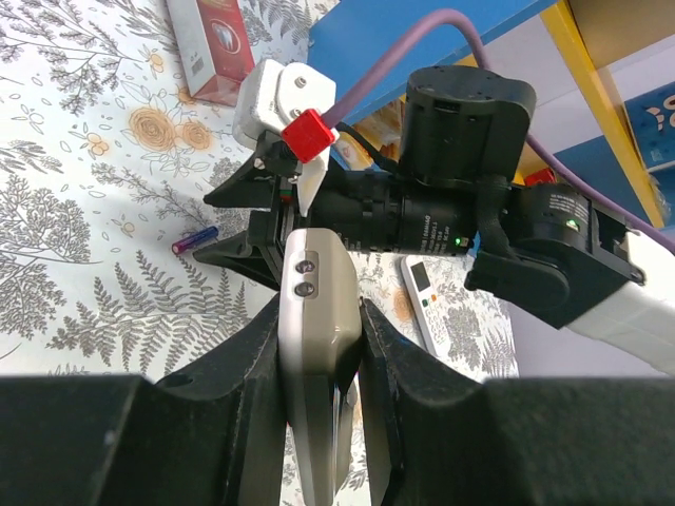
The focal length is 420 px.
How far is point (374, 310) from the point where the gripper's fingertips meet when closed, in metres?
0.026

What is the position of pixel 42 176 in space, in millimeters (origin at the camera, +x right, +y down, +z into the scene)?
(-195, -55, 278)

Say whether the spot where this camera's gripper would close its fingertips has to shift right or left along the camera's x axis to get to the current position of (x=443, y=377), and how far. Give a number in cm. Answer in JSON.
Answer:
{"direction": "right", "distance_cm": 2.3}

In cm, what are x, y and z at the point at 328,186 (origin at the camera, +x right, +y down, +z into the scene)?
(0.0, -4.6, 26.9)

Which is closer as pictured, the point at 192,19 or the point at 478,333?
the point at 192,19

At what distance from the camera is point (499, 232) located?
23.6 centimetres

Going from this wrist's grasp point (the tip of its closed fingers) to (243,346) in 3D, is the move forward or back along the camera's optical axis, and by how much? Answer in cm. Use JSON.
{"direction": "back", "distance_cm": 5.2}

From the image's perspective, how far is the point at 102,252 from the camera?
0.295 metres

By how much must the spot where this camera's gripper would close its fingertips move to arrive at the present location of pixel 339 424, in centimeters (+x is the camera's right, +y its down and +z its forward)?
(0.4, 3.1, -2.9)

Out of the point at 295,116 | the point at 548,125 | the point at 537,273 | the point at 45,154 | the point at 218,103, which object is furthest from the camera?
the point at 548,125

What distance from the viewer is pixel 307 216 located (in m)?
0.255

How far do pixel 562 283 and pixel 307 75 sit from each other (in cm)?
17.6

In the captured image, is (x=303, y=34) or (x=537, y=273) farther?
(x=303, y=34)

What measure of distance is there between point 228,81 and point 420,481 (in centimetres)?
37.9

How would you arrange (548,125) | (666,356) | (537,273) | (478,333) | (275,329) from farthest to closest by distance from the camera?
(548,125) > (478,333) > (666,356) > (537,273) > (275,329)

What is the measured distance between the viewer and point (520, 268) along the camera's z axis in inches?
9.08

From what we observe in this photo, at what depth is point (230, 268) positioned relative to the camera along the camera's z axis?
33.3 cm

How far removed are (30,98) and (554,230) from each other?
1.155 ft

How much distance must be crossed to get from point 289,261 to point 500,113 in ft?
0.514

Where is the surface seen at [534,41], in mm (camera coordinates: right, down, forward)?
(390, -409, 777)

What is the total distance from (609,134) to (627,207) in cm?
29.0

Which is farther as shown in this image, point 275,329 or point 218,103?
point 218,103

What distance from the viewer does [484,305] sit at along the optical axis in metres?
0.742

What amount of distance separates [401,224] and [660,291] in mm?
149

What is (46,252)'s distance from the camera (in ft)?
0.883

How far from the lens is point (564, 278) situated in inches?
8.95

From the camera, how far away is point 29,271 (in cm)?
25.9
